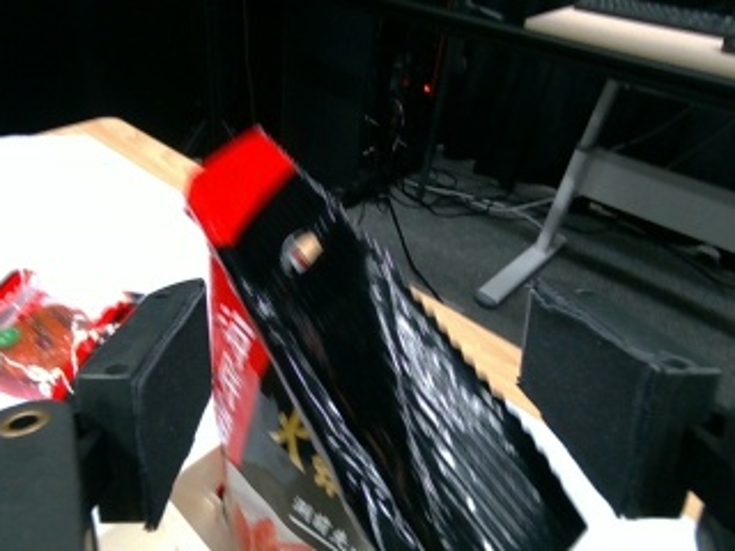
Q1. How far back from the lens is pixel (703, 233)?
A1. About 1463 millimeters

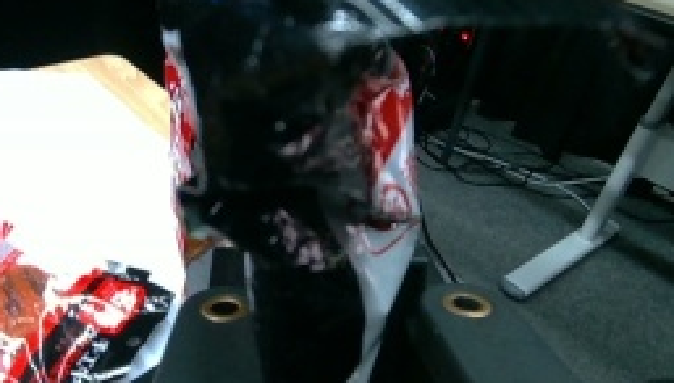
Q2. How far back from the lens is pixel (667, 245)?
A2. About 1780 millimeters

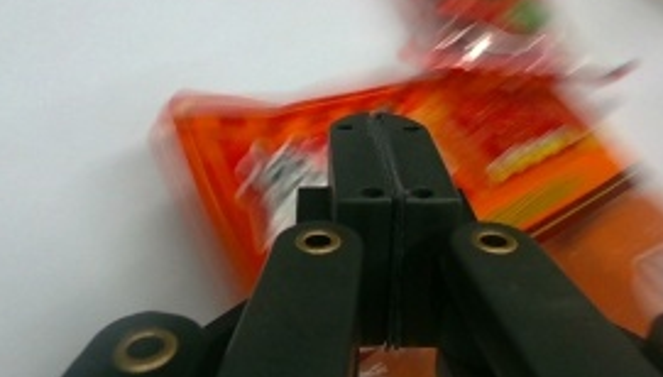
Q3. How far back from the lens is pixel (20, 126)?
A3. About 169 millimeters

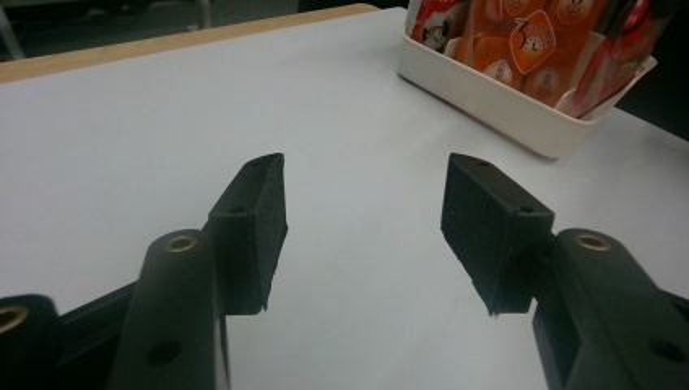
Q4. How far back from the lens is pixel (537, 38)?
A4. About 357 millimeters

